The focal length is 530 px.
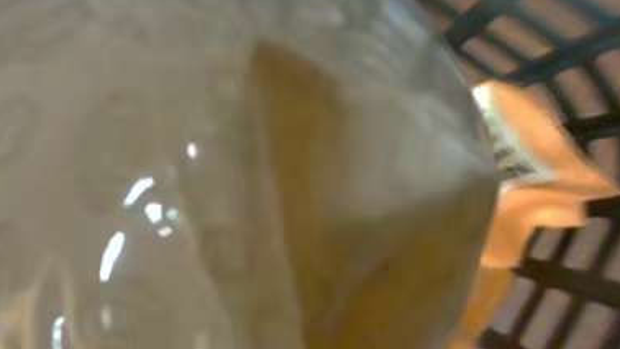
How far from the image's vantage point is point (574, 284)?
0.658ft

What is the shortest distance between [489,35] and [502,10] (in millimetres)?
19

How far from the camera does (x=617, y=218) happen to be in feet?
0.650

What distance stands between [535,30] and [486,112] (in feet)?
0.174

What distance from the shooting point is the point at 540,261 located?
22.6 cm

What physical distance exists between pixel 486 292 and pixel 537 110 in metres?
0.064

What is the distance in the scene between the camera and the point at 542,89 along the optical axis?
22.7cm

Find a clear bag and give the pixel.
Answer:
[89,207]

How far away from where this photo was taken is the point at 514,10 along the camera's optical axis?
0.645 feet

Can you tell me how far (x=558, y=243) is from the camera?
221 millimetres

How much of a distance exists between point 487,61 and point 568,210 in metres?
0.077

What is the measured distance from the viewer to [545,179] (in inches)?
6.90

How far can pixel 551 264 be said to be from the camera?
218 mm

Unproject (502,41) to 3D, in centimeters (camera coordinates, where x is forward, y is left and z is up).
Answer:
(21.8, -7.7, 5.4)

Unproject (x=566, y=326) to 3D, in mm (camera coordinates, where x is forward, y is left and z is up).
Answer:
(193, -90, -54)
